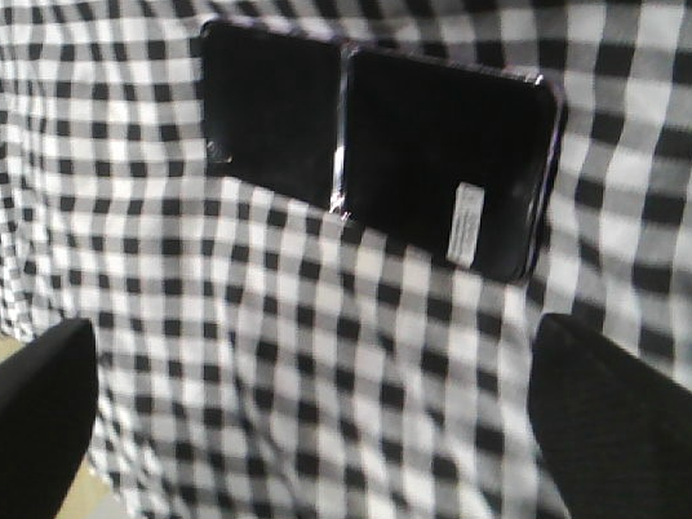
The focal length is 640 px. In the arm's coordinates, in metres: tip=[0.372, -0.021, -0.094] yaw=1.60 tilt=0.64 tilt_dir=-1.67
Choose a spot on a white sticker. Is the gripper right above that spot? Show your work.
White sticker: pixel (465, 223)
Going straight down, the gripper lands at: (527, 215)
Offset right in the image ~ -0.022 m
Offset up in the image ~ -0.008 m
Image right, in the arm's axes = (cos(yaw), sin(yaw)) = (cos(1.60), sin(1.60)) = (-0.029, 1.000)
Image up, in the arm's axes = (-sin(yaw), cos(yaw)) = (-1.000, -0.029)
Move = offset right * image right + offset up * image up = -0.022 * (-0.029, 1.000) + (-0.008) * (-1.000, -0.029) = (0.009, -0.022) m
Target = tip + move = (0.372, -0.021) + (0.009, -0.022) = (0.381, -0.043) m
Distance to move = sqrt(0.009**2 + (-0.022)**2) = 0.024 m
Lined up (within 0.02 m)? 0.024 >= 0.02, so no
